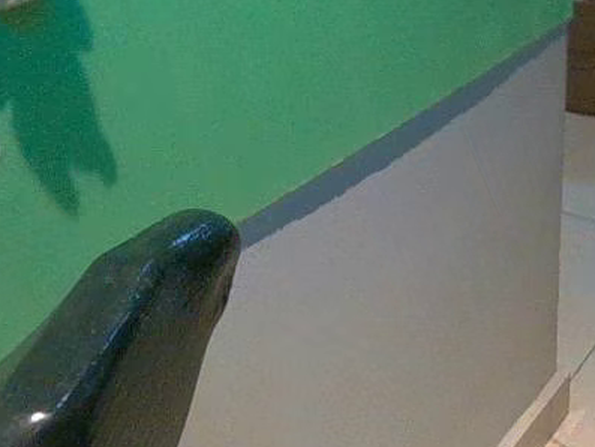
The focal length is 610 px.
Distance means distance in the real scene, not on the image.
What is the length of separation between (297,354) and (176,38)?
10.29 inches

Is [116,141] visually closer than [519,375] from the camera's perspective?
Yes

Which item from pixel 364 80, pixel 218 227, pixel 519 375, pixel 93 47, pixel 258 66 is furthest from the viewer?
pixel 519 375

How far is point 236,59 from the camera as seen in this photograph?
34.7 cm

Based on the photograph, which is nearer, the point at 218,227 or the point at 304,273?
the point at 218,227

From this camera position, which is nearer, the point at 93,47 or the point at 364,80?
the point at 93,47

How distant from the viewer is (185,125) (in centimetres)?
34.0

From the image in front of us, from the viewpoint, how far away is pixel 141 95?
12.53 inches

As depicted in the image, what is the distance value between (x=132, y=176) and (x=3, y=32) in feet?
0.30

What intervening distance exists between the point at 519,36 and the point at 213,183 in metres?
0.34

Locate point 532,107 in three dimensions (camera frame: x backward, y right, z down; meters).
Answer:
(-0.600, 0.242, -0.119)

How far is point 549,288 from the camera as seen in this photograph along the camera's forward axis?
0.78 meters

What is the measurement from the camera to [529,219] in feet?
2.22

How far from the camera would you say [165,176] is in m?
0.34

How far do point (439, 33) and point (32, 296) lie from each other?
0.33 m

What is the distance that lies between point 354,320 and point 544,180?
309mm

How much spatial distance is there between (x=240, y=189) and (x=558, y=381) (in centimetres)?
65.7

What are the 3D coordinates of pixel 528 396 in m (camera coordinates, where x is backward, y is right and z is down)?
(-0.851, 0.330, 0.249)

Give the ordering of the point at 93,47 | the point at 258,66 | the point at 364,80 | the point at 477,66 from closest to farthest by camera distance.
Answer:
the point at 93,47, the point at 258,66, the point at 364,80, the point at 477,66

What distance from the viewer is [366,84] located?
42.5cm

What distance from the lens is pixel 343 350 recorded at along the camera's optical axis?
1.701 ft

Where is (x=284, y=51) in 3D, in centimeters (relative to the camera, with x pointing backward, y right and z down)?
(-36.7, -0.8, -10.3)

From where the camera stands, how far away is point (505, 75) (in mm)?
549
